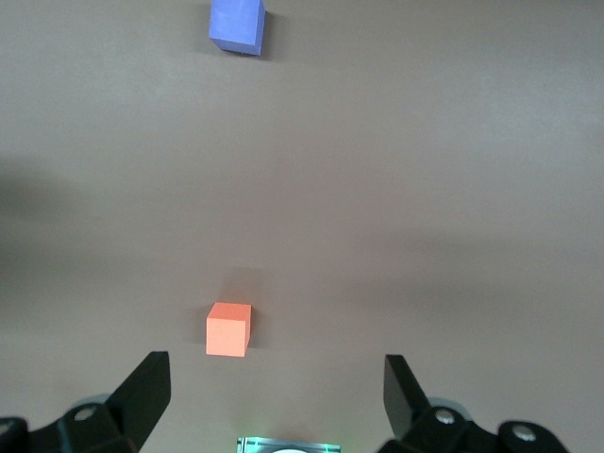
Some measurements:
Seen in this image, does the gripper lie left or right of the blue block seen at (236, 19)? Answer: right
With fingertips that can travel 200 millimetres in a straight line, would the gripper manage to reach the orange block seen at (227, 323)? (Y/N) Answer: N
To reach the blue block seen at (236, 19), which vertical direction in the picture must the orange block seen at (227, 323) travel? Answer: up
